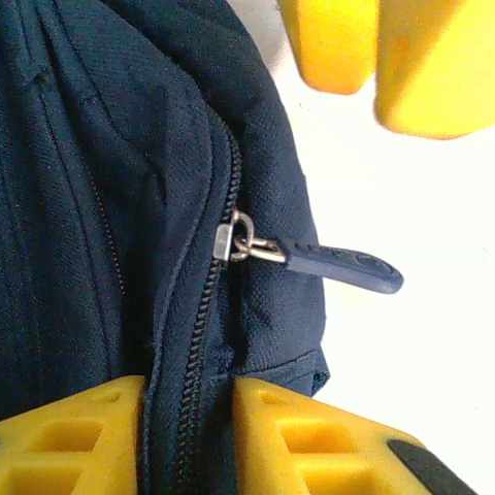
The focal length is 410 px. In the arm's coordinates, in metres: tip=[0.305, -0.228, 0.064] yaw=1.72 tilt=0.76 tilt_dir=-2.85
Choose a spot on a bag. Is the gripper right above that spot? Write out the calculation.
Bag: pixel (62, 149)
Going straight down, the gripper lands at: (190, 398)
Error right in the image ≈ -0.034 m
Error up in the image ≈ 0.062 m
Image right, in the arm's axes = (cos(yaw), sin(yaw)) = (cos(1.72), sin(1.72)) = (-0.149, 0.989)
Image up, in the arm's axes = (-sin(yaw), cos(yaw)) = (-0.989, -0.149)
Move = error right · image right + error up · image up = -0.034 · (-0.149, 0.989) + 0.062 · (-0.989, -0.149) = (-0.056, -0.043) m
Target = tip + move = (0.305, -0.228) + (-0.056, -0.043) = (0.249, -0.271) m
Length of the move = √((-0.056)² + (-0.043)²) = 0.071 m
Lined up (within 0.02 m)? 0.071 ≥ 0.02, so no
